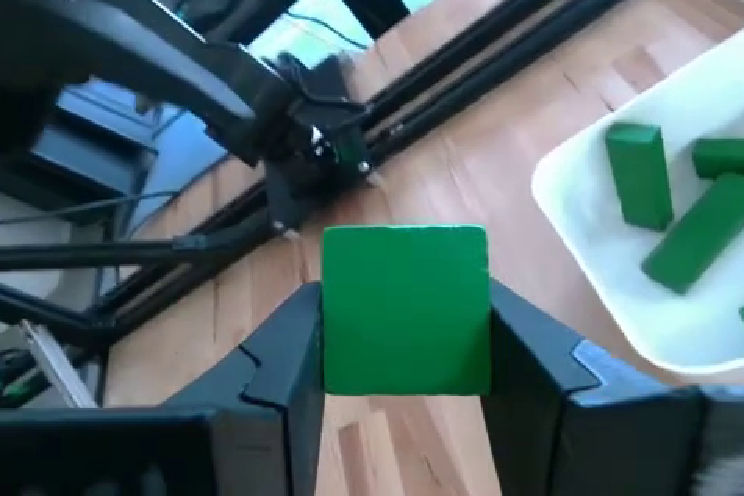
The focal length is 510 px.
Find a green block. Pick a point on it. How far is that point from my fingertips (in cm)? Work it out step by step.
Where the fingertips would meet: at (393, 302), depth ~ 10.9 cm
Green block: at (404, 271), depth ~ 9.4 cm
Forward = object depth - fingertip depth = 9.4 - 10.9 = -1.5 cm
Right of the fingertips ~ 0.0 cm
Down from the fingertips ~ -0.8 cm
Total distance = sqrt(forward**2 + right**2 + down**2) = sqrt((-1.5)**2 + 0.0**2 + (-0.8)**2) = 1.7 cm
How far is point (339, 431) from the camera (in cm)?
38.2
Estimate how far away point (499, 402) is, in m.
0.082
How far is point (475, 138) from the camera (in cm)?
44.1
